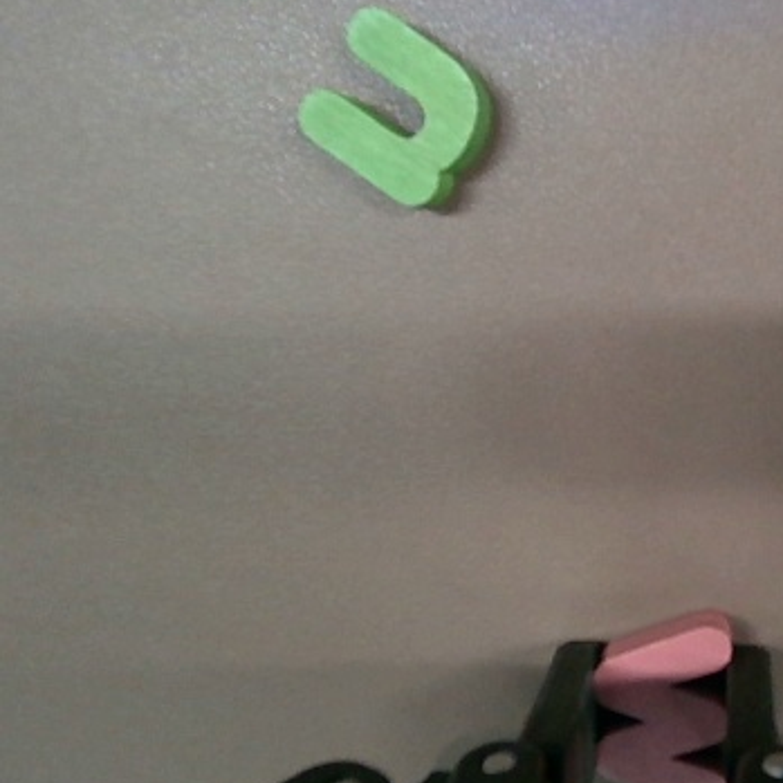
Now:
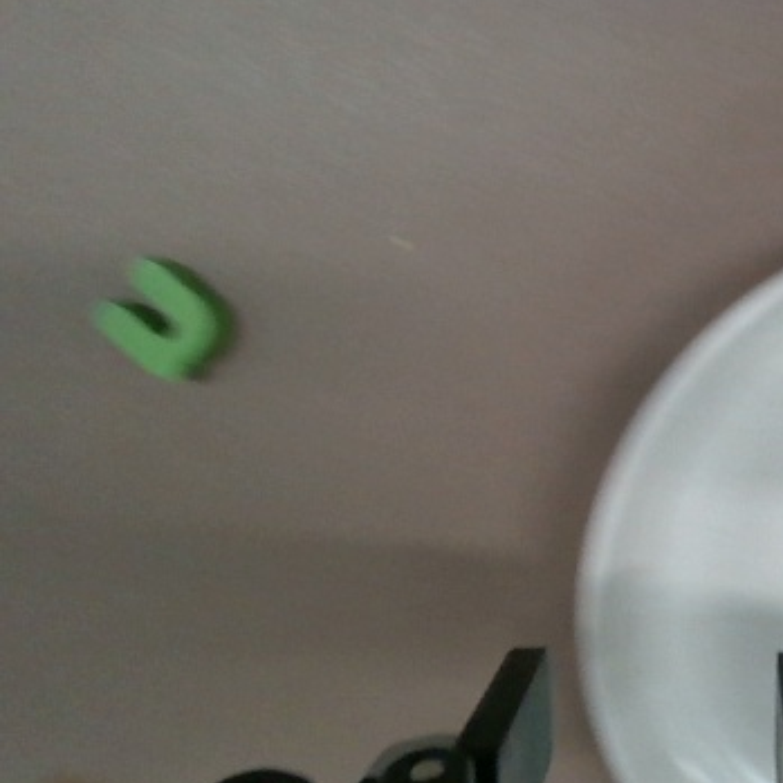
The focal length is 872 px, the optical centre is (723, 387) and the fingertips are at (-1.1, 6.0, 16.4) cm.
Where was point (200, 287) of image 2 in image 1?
[453, 52]
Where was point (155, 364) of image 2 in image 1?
[394, 183]
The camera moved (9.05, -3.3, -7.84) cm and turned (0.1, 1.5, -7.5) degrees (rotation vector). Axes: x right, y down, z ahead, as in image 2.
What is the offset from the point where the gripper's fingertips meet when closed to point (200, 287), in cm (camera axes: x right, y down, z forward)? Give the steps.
Same point in image 1: (453, 52)
Lens distortion: small
Corrected for the turn = (453, 52) rotated by (-0.1, -1.5, 7.5) degrees = (474, 17)
Parallax in x = 474 - 200 = 274 px
Pixels from centre = 474 - 723 = -249 px
Depth = (focal length · move right - pixels from centre · move ahead) / parallax = (872 · 9.05 - (-249) · (-7.84)) / 274 = (7891.6 - 1952.16) / 274 = 5939.44 / 274 = 21.7 cm
Right of the camera ≈ -13.2 cm
Down from the camera ≈ -2.5 cm
From the fingertips = (right, down, depth) - fingertips = (-13.2, -2.5, 21.7) - (-1.1, 6.0, 16.4) = (-12.1, -8.5, 5.3) cm
Between the fingers? no
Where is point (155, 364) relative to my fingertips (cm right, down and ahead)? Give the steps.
Same point in image 1: (394, 183)
Lens distortion: small
Corrected for the turn = (394, 183) rotated by (-0.1, -1.5, 7.5) degrees = (398, 140)
Parallax in x = 398 - 155 = 243 px
Pixels from centre = 398 - 723 = -325 px
Depth = (focal length · move right - pixels from centre · move ahead) / parallax = (872 · 9.05 - (-325) · (-7.84)) / 243 = (7891.6 - 2548) / 243 = 5343.6 / 243 = 22.0 cm
Right of the camera ≈ -14.5 cm
Down from the camera ≈ -0.6 cm
From the fingertips = (right, down, depth) - fingertips = (-14.5, -0.6, 22.0) - (-1.1, 6.0, 16.4) = (-13.4, -6.6, 5.6) cm
Between the fingers? no
